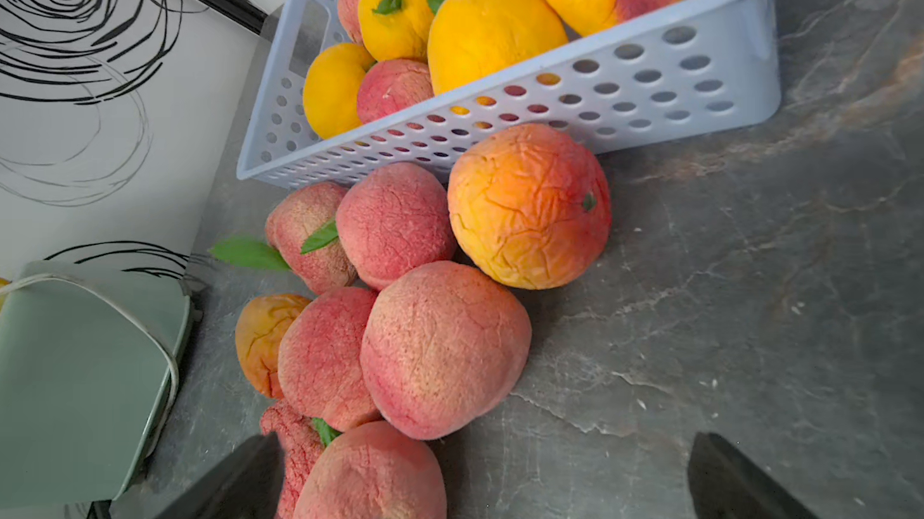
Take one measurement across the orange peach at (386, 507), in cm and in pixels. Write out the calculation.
Physical size ≈ 6.3 cm
Edge pixels: (295, 507), (445, 507)
Apparent size = 445 - 295 = 150 px
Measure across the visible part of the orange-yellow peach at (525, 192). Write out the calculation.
Physical size ≈ 6.1 cm
Edge pixels: (505, 130), (556, 286)
Apparent size = √((556 - 505)² + (286 - 130)²) = 164 px
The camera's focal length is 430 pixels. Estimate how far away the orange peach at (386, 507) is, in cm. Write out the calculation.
Distance from the camera = focal length × physical size / apparent size = 430 × 6.3 / 150 = 18.1 cm
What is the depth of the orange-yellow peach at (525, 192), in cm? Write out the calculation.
Distance from the camera = focal length × physical size / apparent size = 430 × 6.1 / 164 = 16.0 cm
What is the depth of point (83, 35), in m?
0.611
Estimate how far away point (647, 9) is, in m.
0.177
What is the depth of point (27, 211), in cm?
56.5
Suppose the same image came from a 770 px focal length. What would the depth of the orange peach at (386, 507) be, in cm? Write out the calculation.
Distance from the camera = focal length × physical size / apparent size = 770 × 6.3 / 150 = 32.3 cm
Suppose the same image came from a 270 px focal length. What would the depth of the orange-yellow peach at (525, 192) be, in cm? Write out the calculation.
Distance from the camera = focal length × physical size / apparent size = 270 × 6.1 / 164 = 10.0 cm
